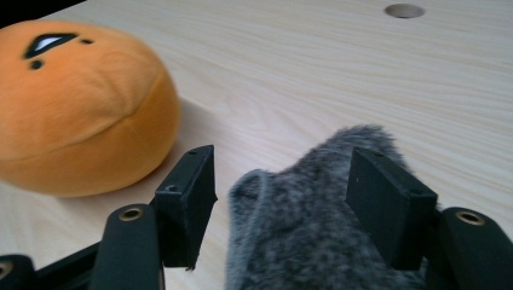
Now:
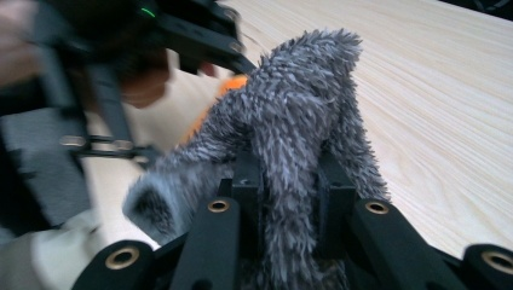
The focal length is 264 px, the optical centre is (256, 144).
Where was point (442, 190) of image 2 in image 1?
[261, 112]
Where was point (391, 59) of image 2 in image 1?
[229, 25]
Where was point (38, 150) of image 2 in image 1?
out of view
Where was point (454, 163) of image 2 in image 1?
[273, 90]
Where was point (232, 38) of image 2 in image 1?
out of view
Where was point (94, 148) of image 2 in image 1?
out of view
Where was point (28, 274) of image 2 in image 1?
out of view
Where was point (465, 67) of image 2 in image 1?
[289, 18]
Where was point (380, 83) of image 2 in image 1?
[218, 45]
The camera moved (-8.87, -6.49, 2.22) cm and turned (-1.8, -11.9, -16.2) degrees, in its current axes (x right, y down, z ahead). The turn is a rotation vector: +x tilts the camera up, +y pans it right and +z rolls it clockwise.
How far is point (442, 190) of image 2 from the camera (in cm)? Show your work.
Match in image 1: (261, 112)
Lens distortion: small
Corrected for the turn = (261, 112) rotated by (1.8, 11.9, 16.2) degrees = (327, 113)
Disparity in x = 327 - 442 = -115 px
Pixels from centre = 327 - 256 = 71 px
Depth = (focal length * move right - pixels from centre * move ahead) / disparity = (264 * (-8.87) - 71 * 2.22) / (-115) = (-2341.68 - 157.62) / (-115) = -2499.3 / (-115) = 21.7 cm
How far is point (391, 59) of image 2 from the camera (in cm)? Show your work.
Match in image 1: (229, 25)
Lens distortion: small
Corrected for the turn = (229, 25) rotated by (1.8, 11.9, 16.2) degrees = (320, 18)
Disparity in x = 320 - 391 = -71 px
Pixels from centre = 320 - 256 = 64 px
Depth = (focal length * move right - pixels from centre * move ahead) / disparity = (264 * (-8.87) - 64 * 2.22) / (-71) = (-2341.68 - 142.08) / (-71) = -2483.76 / (-71) = 35.0 cm
